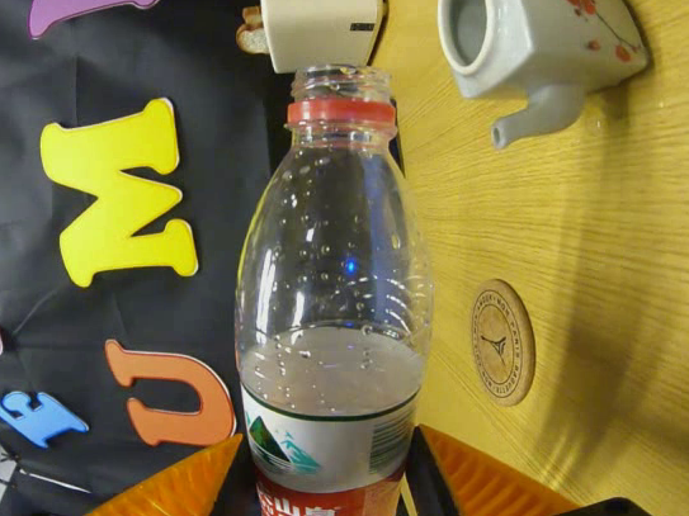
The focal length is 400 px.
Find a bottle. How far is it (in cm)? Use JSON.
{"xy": [333, 287], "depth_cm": 9.7}
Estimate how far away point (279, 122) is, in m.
0.579
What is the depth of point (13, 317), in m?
0.664
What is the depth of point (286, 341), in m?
0.099
